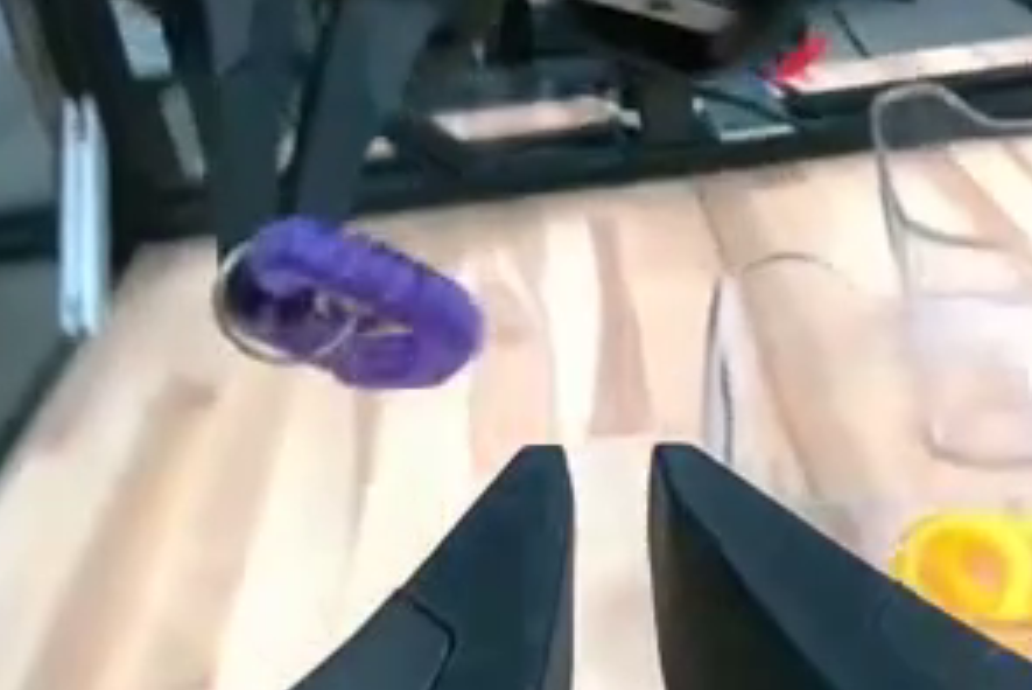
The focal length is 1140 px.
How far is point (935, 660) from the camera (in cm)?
6.6
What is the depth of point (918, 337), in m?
0.551
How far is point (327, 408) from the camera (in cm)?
57.2
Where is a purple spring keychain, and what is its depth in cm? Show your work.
Location: (334, 302)
Edge pixels: (221, 267), (476, 352)
Span in the image = sqrt((476 - 221)**2 + (352 - 267)**2) = 269 px
Actual span ~ 4.2 cm
Depth = focal length * actual span / span in the image = 1140 * 4.2 / 269 = 17.8 cm
